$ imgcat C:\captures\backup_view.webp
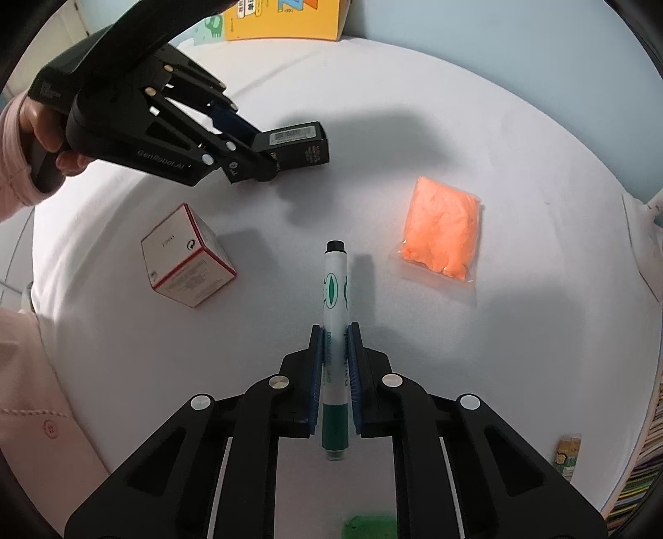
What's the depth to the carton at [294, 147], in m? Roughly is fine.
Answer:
0.17 m
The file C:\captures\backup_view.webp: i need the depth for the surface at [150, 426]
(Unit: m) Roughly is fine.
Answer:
0.13 m
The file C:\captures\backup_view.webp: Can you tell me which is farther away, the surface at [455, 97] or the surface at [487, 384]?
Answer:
The surface at [455, 97]
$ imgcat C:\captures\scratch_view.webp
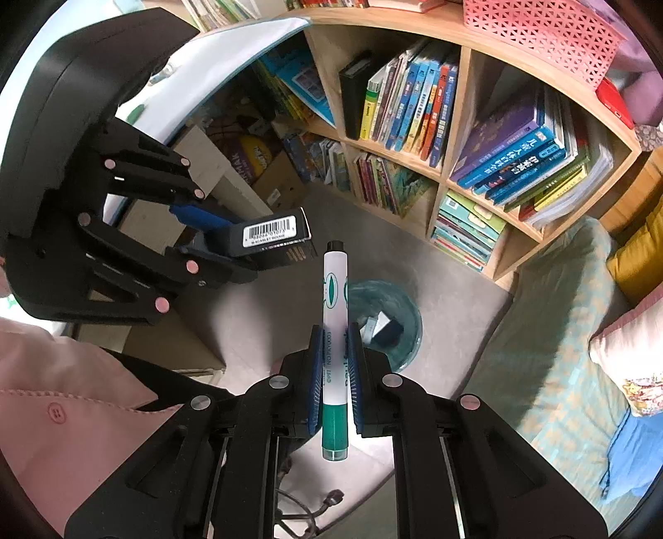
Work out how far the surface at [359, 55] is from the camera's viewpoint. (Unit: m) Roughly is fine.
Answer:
0.43 m
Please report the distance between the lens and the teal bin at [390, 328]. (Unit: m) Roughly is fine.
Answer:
0.75 m
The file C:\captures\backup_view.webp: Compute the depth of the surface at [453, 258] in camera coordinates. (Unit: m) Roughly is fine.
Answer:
0.15 m
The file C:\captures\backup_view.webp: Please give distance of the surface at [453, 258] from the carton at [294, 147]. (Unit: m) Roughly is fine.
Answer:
0.14 m
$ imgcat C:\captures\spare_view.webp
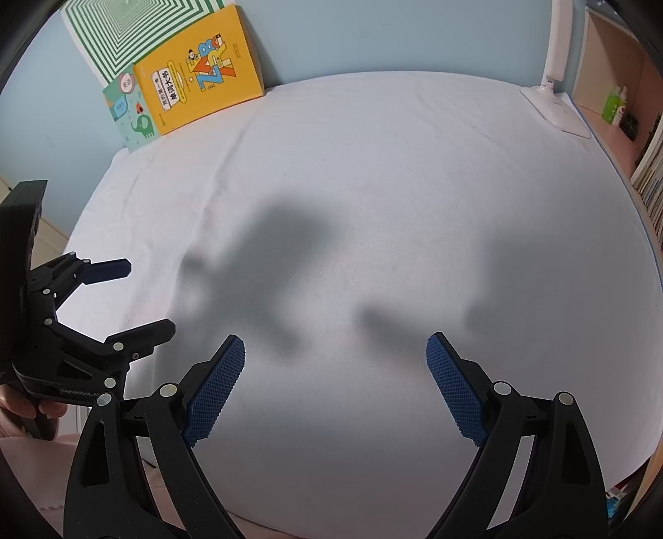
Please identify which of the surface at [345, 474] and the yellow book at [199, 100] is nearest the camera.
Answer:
The surface at [345, 474]
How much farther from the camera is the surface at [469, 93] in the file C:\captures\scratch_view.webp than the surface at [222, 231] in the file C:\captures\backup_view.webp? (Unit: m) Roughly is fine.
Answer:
0.12 m
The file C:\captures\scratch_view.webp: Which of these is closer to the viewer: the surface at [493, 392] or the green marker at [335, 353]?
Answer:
The green marker at [335, 353]
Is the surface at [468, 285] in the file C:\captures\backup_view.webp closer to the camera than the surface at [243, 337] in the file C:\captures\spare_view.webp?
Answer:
Yes
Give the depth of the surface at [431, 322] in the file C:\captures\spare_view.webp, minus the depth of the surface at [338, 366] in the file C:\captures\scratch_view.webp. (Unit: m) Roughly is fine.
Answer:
0.07 m
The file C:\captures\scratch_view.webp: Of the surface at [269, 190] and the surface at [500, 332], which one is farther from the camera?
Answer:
The surface at [269, 190]
